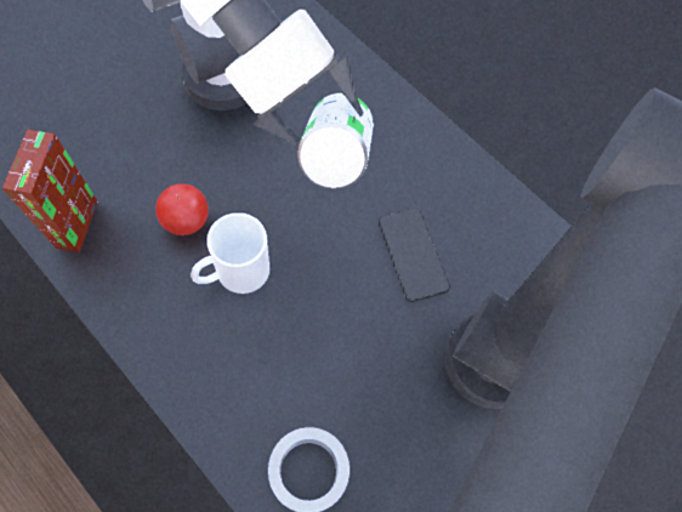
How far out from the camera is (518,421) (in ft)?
1.44

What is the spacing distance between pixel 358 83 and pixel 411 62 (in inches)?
42.08

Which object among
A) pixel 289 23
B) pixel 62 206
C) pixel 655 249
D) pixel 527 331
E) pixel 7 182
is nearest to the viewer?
pixel 655 249

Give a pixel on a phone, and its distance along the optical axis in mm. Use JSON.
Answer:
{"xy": [414, 255], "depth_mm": 975}

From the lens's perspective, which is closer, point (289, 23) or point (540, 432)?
point (540, 432)

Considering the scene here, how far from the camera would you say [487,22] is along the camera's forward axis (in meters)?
2.19

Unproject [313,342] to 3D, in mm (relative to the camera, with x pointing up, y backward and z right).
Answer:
(-128, -919, -41)

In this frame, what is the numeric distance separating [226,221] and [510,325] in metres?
0.41

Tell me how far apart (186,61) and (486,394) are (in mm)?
697

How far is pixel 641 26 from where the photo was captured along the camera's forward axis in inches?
87.57

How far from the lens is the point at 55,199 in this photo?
841 millimetres

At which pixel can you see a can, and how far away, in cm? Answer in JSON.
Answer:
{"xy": [335, 143], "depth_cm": 63.9}

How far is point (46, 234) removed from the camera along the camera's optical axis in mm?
900

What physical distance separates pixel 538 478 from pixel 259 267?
54.2 cm

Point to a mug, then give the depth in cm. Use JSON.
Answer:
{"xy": [237, 248], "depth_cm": 96.5}

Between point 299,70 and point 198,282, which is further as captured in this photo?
point 198,282

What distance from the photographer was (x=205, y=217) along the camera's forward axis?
0.95 m

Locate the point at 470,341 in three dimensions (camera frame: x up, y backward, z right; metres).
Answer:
(-0.110, -0.799, 0.166)

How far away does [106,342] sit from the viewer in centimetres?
89.9

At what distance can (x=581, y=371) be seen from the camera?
437 millimetres
